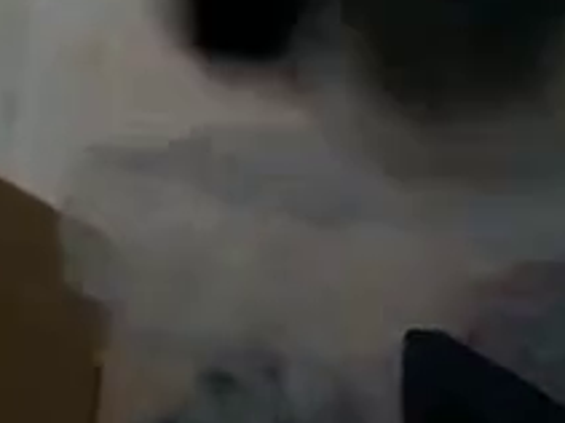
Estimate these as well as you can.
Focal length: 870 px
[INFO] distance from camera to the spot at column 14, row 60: 36.0 centimetres
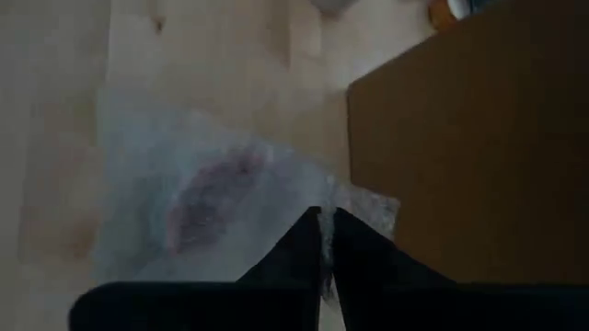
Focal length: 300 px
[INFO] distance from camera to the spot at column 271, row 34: 34.3 centimetres
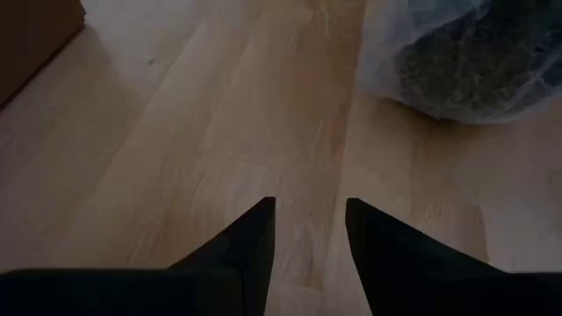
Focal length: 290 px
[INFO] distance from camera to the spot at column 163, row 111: 18.2 centimetres
